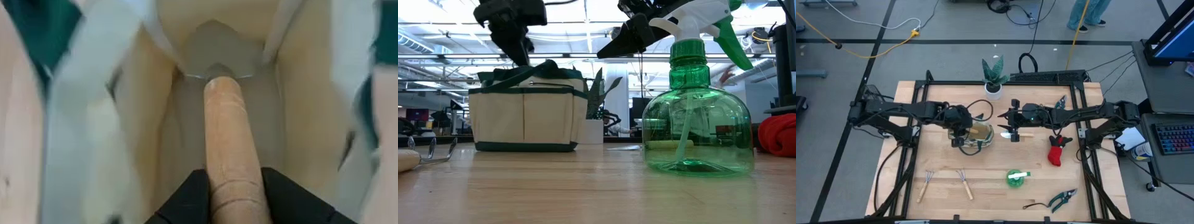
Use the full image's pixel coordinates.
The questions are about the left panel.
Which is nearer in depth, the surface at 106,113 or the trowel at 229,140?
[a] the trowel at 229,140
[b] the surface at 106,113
[a] the trowel at 229,140
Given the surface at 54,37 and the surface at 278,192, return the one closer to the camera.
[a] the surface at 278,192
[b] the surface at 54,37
[a] the surface at 278,192
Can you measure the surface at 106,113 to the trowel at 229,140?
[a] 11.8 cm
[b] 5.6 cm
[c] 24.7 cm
[b] 5.6 cm
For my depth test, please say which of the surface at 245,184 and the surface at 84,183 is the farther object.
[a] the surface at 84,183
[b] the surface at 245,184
[a] the surface at 84,183
